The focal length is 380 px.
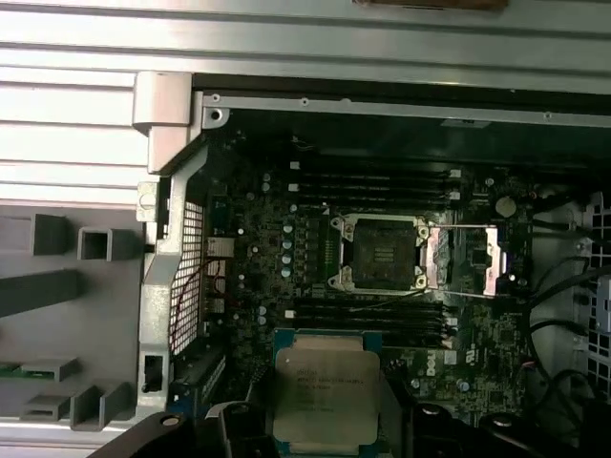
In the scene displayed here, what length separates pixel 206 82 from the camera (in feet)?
0.686

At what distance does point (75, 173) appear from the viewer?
14.93 inches

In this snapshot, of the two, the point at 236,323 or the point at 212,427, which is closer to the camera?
the point at 212,427

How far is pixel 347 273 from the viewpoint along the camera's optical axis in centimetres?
35.5

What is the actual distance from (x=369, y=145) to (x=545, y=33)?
240 mm

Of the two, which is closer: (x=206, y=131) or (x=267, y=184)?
(x=206, y=131)

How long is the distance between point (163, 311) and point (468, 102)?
0.205 metres

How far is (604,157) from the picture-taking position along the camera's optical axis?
1.007ft

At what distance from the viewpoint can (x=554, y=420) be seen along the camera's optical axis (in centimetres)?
35.6

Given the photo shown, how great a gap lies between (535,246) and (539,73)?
17.6 cm

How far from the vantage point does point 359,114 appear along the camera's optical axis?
0.213 metres

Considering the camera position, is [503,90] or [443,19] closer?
[503,90]

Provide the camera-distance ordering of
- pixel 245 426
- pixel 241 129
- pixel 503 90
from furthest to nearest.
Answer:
pixel 241 129, pixel 503 90, pixel 245 426

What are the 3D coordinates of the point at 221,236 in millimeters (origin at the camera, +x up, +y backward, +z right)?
(-2, -340, -75)

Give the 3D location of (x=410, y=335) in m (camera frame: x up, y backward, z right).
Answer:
(-0.095, -0.354, 0.100)

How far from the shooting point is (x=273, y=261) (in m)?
0.358

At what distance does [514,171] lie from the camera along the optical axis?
36.1 centimetres

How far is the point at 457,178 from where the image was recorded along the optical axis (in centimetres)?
34.7

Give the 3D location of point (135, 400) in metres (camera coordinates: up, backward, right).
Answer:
(-0.165, -0.372, -0.168)

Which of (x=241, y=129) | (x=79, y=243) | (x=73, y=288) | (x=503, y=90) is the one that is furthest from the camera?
(x=73, y=288)

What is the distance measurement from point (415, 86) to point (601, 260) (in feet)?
0.928

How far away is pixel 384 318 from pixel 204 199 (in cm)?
19.6
